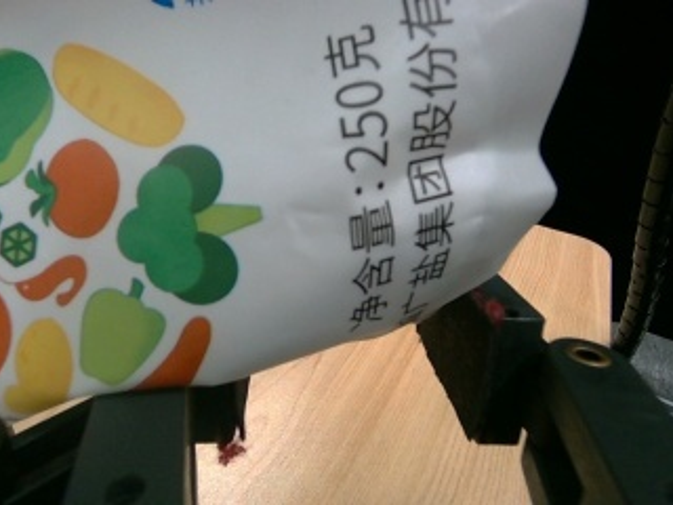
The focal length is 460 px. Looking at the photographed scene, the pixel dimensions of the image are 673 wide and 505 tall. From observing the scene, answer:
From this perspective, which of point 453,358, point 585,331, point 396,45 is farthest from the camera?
point 585,331

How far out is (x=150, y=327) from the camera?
2.41 inches

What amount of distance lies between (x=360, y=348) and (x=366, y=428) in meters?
0.049

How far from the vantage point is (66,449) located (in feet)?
0.202

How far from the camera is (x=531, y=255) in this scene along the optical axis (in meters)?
0.337

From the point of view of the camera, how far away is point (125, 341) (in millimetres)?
61

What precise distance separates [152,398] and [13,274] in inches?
1.01

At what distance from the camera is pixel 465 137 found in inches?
2.41

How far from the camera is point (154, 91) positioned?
55 mm

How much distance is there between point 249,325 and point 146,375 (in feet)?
0.054

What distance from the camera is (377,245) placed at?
62 millimetres

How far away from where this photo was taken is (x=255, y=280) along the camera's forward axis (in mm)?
60

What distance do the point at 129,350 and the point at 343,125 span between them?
0.042 metres

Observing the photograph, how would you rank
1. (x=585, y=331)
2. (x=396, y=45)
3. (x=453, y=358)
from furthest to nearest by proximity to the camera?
1. (x=585, y=331)
2. (x=453, y=358)
3. (x=396, y=45)

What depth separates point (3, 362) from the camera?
0.061 m

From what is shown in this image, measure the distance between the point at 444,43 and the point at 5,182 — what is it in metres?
0.059

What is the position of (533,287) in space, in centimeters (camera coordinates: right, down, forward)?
(12.5, 2.2, 30.4)

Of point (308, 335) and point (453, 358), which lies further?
point (453, 358)

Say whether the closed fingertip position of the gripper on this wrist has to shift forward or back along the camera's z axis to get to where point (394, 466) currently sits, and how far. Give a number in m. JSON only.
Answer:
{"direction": "forward", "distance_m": 0.072}

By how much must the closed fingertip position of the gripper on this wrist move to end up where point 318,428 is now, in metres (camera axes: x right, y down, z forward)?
(-0.007, 0.068, 0.082)

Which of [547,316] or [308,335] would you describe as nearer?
[308,335]

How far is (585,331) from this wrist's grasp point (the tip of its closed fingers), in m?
0.214

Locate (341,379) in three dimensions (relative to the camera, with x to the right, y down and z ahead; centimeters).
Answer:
(0.2, 6.1, 22.1)

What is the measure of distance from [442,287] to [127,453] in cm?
4.7

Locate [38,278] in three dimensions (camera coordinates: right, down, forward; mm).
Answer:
(-41, 4, 59)

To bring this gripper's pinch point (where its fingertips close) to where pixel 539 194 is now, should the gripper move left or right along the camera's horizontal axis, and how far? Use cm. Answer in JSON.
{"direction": "right", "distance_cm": 2.9}

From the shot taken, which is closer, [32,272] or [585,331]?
[32,272]
